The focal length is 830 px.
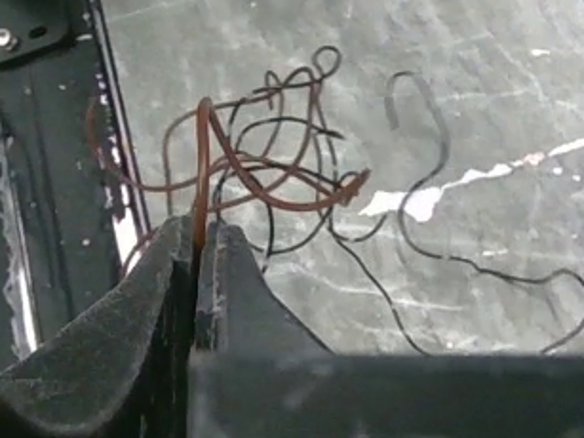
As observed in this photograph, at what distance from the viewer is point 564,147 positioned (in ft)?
1.278

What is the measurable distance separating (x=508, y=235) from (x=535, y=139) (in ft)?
0.154

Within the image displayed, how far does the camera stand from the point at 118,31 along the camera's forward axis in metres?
0.440

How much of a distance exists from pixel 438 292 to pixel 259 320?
11.78 inches

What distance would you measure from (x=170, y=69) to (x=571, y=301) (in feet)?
0.744

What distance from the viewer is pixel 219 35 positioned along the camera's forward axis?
43.0 centimetres

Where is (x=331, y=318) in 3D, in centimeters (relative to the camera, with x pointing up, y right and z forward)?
(-4.5, 1.8, 39.2)

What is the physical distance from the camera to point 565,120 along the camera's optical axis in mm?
392

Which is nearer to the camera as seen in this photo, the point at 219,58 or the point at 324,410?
the point at 324,410

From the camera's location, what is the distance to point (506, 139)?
39.4cm

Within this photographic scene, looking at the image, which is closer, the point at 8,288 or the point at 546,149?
the point at 546,149

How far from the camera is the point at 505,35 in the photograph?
0.404m

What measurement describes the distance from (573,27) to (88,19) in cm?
25.3

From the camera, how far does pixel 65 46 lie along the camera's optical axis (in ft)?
1.447

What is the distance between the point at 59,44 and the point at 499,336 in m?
0.269

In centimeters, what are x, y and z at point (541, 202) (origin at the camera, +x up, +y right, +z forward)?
(0.8, 11.3, 38.7)

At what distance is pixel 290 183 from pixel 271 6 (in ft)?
0.319

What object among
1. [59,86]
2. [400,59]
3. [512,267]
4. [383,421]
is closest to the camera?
[383,421]

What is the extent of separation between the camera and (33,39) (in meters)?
0.438

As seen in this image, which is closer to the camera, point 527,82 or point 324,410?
point 324,410

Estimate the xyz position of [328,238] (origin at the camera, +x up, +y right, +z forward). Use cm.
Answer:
(-0.9, 1.7, 40.0)

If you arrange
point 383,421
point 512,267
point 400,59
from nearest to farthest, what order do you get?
point 383,421, point 512,267, point 400,59

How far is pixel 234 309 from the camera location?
100 millimetres
